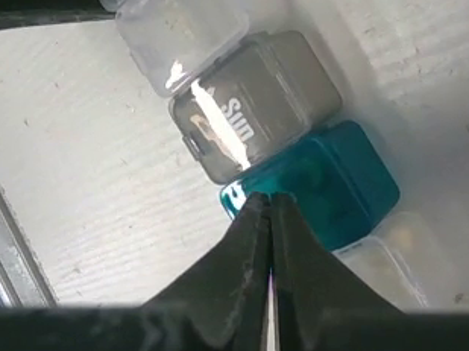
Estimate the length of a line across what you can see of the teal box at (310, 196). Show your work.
True span ≈ 2.8 cm
Edges: (283, 151), (342, 248)
Span in the image = √((342 - 283)² + (248 - 151)²) = 114 px
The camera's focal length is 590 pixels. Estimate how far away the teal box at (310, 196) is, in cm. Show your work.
Depth = focal length · true span / span in the image = 590 · 2.8 / 114 = 14.5 cm
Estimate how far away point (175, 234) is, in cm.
21.3
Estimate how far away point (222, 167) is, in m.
0.158
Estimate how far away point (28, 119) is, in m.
0.240
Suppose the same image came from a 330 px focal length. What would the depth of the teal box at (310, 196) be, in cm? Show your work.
Depth = focal length · true span / span in the image = 330 · 2.8 / 114 = 8.1 cm
